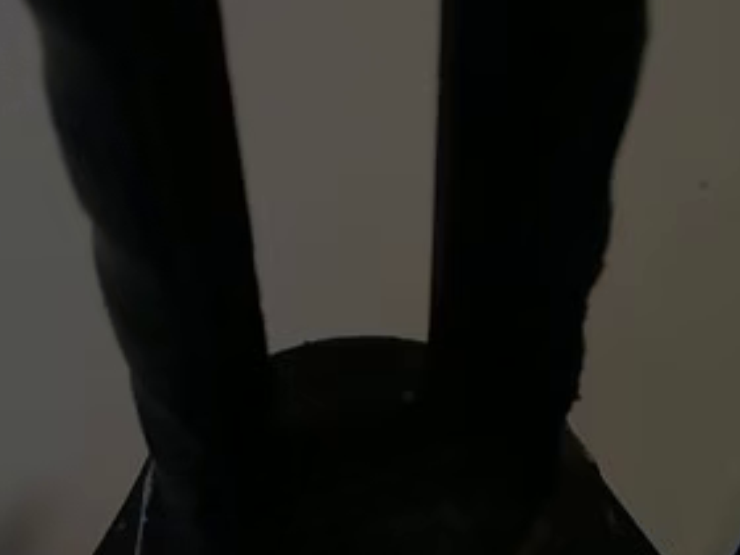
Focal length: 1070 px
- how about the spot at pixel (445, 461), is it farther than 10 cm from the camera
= No.
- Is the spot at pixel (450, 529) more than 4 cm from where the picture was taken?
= Yes.
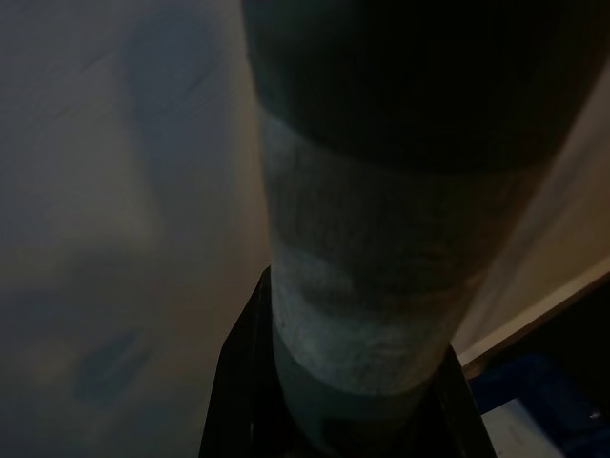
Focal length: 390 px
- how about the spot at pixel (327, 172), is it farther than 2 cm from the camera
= Yes.
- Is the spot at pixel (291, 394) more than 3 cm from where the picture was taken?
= Yes.
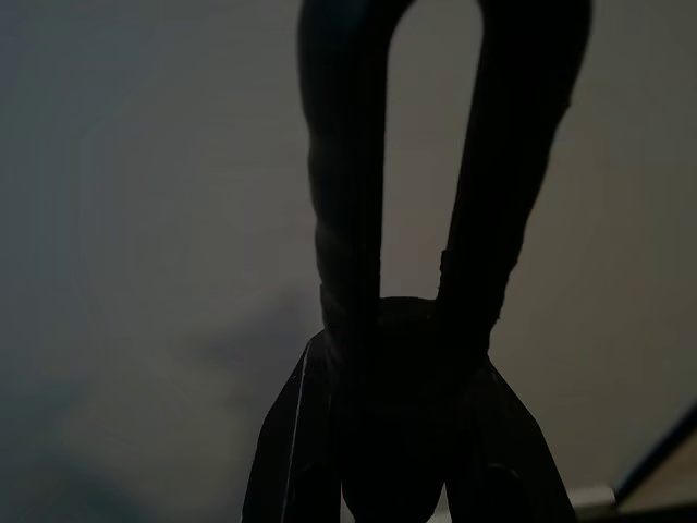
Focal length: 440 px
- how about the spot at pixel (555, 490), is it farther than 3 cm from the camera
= Yes.
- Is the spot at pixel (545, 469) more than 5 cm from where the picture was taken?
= Yes.
